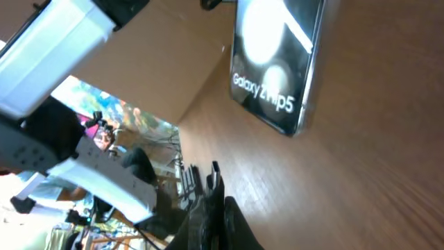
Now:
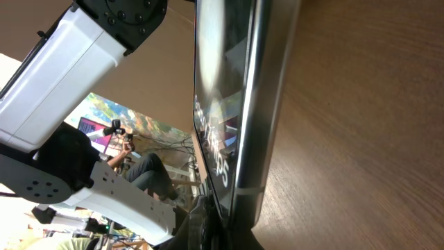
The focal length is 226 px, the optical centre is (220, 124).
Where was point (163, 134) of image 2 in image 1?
[150, 130]
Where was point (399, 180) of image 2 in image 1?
[356, 159]
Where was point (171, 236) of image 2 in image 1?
[151, 214]
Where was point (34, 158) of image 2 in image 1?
[21, 126]
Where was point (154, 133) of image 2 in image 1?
[141, 129]
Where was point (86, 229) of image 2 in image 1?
[66, 220]
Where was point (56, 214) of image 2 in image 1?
[35, 205]
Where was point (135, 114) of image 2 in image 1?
[123, 109]
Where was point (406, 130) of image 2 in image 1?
[365, 117]
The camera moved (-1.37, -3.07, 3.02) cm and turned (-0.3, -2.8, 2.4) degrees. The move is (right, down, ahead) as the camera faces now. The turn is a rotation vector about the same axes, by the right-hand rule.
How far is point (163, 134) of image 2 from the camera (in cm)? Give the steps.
Same point in image 1: (150, 130)
Lens distortion: small
Corrected for the turn = (150, 130) rotated by (0.3, 2.8, -2.4) degrees = (162, 131)
Parallax in y = 131 - 134 = -3 px, too small to triangulate
Estimated depth ≈ 268.9 cm
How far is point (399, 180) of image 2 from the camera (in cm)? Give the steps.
Same point in image 1: (356, 159)
Lens distortion: small
Corrected for the turn = (356, 159) rotated by (0.3, 2.8, -2.4) degrees = (373, 153)
Parallax in y = 153 - 180 = -27 px
Pixels from centre = 153 - 124 = 29 px
Depth = (focal length × move down - pixels from centre × move ahead) / parallax = (226 × (-3.07) - 29 × 3.02) / (-27) = (-693.82 - 87.58) / (-27) = -781.4 / (-27) = 28.9 cm
